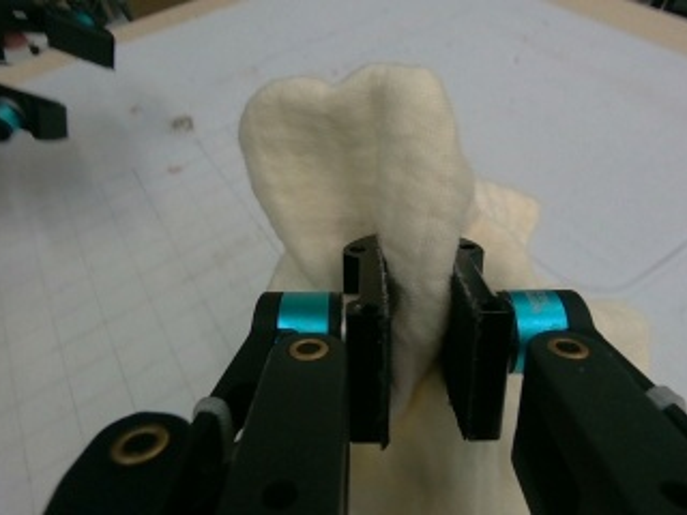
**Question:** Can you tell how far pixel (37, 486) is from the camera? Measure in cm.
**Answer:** Its depth is about 19.6 cm.

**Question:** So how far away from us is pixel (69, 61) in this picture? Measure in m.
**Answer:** Around 0.450 m.

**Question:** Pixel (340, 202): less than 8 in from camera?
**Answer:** yes

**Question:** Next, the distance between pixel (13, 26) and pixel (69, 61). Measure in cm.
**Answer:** My estimate is 18.7 cm.

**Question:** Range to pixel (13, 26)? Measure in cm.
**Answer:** Depth: 28.2 cm.

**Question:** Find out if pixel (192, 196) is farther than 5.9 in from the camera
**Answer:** yes

